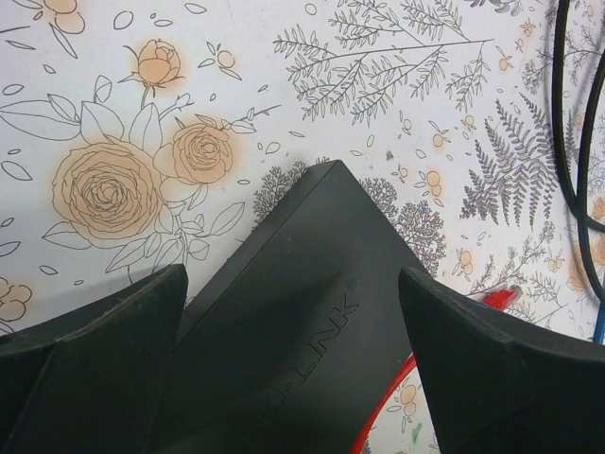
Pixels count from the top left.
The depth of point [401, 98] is 21.4 centimetres.
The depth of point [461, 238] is 24.2 centimetres.
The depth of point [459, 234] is 24.1 centimetres.
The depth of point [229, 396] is 13.8 centimetres.
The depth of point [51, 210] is 13.6 centimetres.
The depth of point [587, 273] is 31.5 centimetres.
